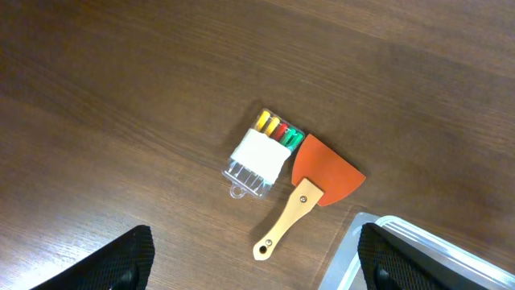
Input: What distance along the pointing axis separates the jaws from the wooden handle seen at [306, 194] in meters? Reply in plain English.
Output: The wooden handle: 0.223 m.
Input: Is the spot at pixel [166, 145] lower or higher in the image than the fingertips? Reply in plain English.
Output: The spot at pixel [166, 145] is higher in the image.
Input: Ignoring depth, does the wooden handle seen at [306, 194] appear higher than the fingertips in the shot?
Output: Yes.
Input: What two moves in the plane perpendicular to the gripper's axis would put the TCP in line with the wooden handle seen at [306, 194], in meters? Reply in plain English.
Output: It's 0.067 m to the right and 0.146 m down.
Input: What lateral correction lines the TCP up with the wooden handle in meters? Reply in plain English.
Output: It's 0.067 m to the right.
